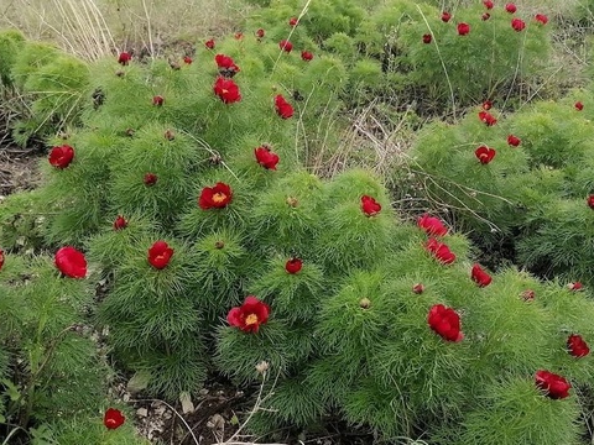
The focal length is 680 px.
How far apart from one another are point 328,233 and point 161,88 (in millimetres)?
994

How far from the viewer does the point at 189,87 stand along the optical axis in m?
2.64

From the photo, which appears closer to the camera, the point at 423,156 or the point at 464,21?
the point at 423,156

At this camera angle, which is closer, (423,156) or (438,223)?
(438,223)

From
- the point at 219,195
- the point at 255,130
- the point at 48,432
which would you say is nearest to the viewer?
the point at 48,432

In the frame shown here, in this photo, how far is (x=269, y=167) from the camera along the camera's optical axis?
7.53 feet

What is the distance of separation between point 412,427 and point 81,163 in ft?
4.73

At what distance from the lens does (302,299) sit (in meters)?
2.11

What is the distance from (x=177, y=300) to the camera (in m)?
2.17

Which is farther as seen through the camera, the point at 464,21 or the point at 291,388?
the point at 464,21

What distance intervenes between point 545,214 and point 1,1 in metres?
5.19

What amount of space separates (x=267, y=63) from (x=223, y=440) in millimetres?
2123

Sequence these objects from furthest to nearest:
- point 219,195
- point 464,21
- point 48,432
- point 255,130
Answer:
point 464,21, point 255,130, point 219,195, point 48,432

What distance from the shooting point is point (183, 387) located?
2.34m

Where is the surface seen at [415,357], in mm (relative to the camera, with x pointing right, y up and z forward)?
(321, -371, 1882)

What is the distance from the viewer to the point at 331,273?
2158 millimetres

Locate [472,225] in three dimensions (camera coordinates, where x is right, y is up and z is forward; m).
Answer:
(0.83, -0.01, 3.30)

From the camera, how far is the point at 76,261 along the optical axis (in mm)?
1702

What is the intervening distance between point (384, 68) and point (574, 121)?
1.85m

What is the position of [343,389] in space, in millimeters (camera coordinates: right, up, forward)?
(138, -506, 2057)

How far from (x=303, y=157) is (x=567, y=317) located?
1.42m

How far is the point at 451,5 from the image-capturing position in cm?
535

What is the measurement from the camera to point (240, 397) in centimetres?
241
